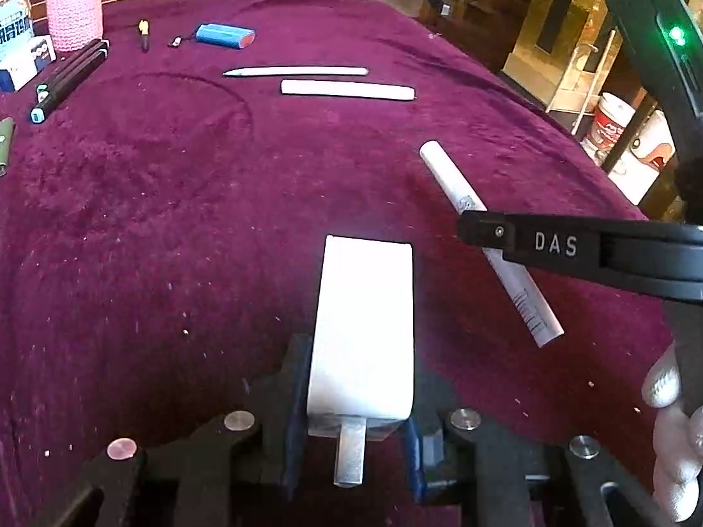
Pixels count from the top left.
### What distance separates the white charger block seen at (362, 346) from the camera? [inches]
3.6

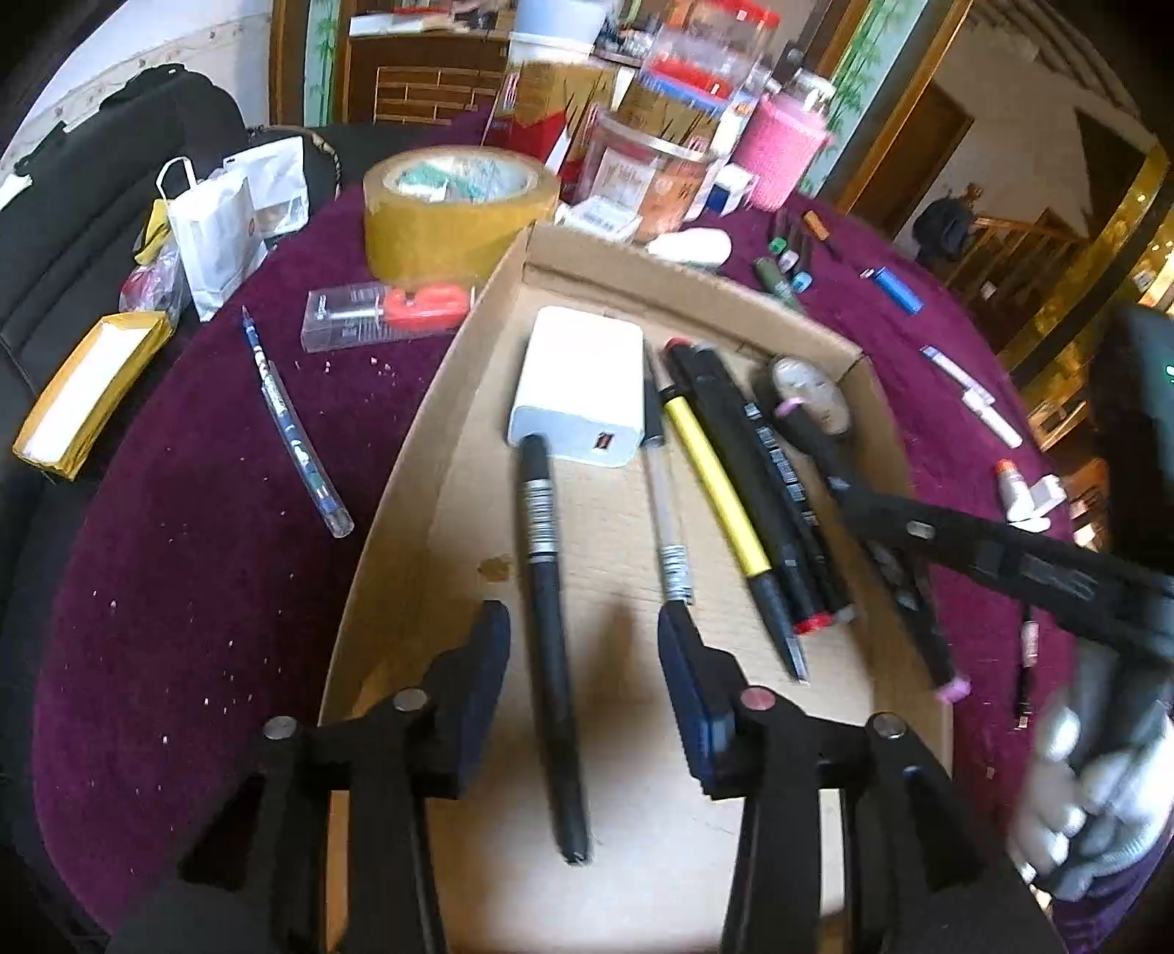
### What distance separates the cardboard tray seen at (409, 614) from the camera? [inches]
5.2

